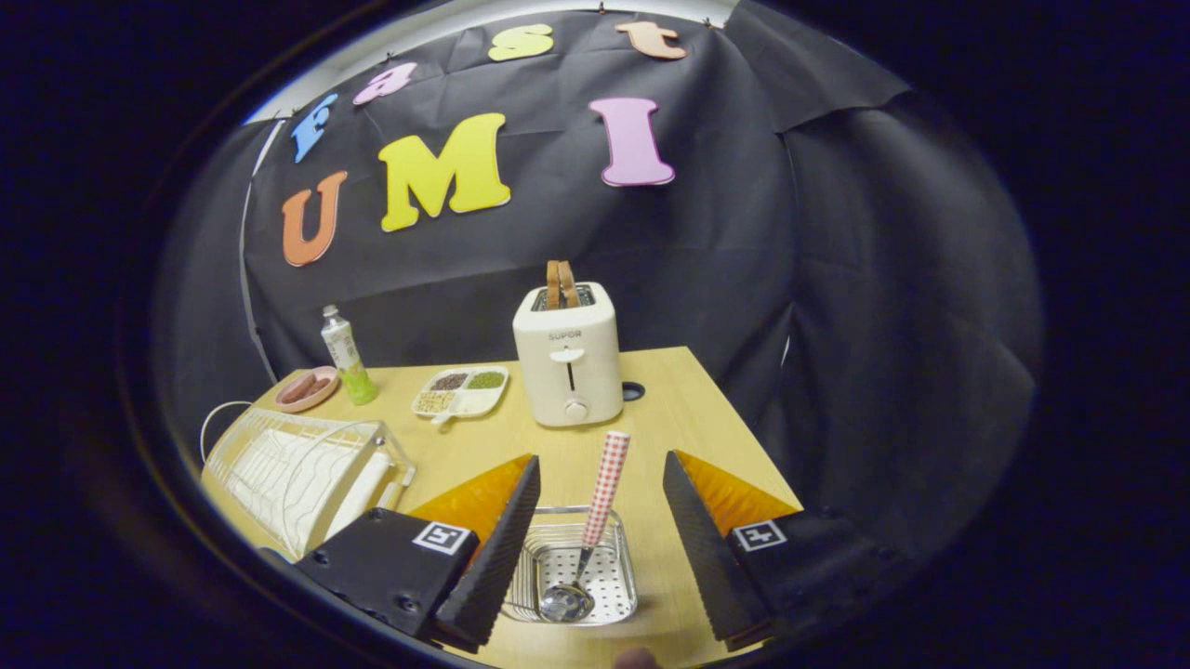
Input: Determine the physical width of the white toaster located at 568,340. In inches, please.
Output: 4.6
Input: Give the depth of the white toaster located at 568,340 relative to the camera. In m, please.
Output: 0.329
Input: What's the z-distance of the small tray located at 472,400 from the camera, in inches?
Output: 16.7
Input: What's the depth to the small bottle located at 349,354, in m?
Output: 0.401
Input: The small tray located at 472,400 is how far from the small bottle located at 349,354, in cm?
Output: 28.0
